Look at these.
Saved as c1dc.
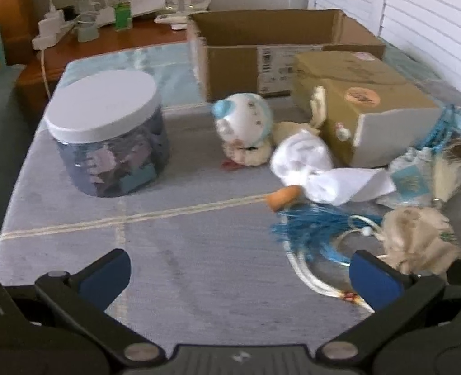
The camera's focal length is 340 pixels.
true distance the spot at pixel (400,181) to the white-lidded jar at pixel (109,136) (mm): 225
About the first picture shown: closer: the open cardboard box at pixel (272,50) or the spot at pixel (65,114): spot at pixel (65,114)
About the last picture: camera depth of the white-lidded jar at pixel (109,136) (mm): 230
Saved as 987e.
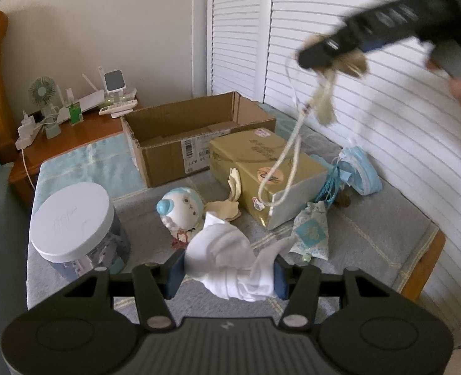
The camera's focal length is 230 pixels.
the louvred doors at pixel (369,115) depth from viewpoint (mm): 360
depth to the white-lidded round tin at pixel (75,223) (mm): 177
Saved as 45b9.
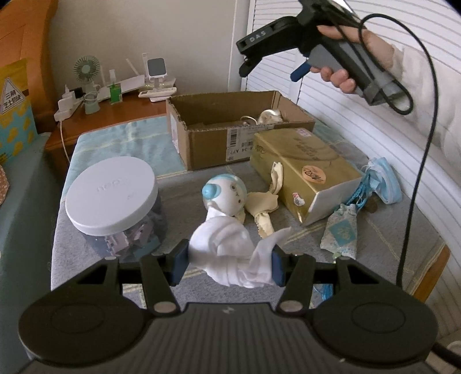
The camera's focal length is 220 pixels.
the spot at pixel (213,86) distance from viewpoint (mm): 964
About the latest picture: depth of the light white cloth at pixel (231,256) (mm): 131
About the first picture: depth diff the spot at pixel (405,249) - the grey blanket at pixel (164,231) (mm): -54
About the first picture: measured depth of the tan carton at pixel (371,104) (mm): 249
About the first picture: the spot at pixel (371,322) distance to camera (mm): 69
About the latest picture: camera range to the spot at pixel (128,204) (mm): 169
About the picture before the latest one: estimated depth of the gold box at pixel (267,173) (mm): 250
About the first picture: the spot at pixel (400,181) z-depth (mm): 244
